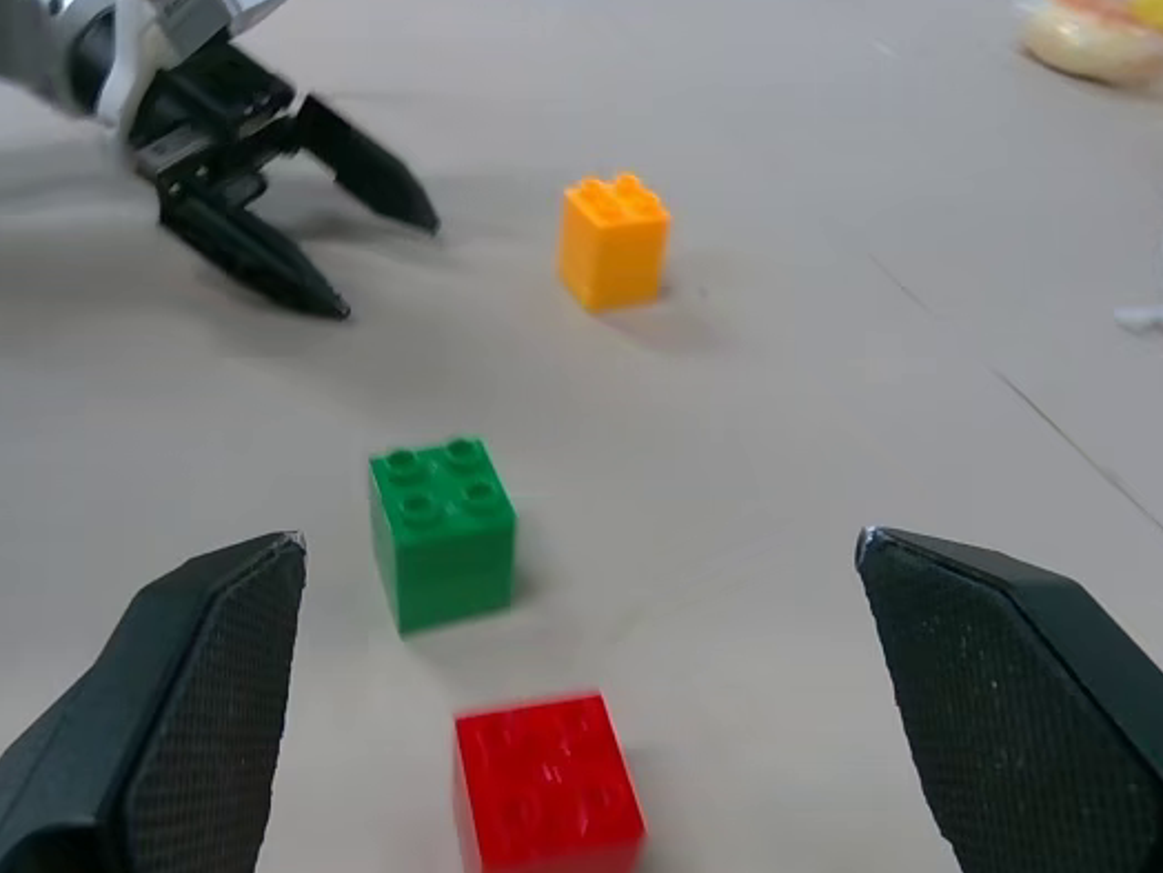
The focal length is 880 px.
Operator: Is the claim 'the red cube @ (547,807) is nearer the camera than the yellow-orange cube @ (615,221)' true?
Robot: yes
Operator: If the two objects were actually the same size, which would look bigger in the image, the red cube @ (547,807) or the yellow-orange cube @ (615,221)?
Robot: the red cube
